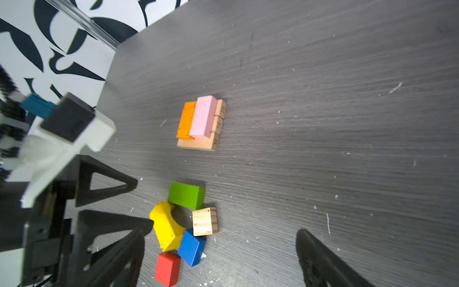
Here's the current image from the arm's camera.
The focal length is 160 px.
Input: Turn the image a quarter turn counterclockwise. Which of the blue square at pixel (192, 245) or the pink block at pixel (206, 104) would then be further right?
Output: the blue square
Input: Cropping slivers off the image's upper edge, which object is lost sooner, the green block at pixel (185, 194) or the blue square at pixel (192, 245)?
Output: the green block
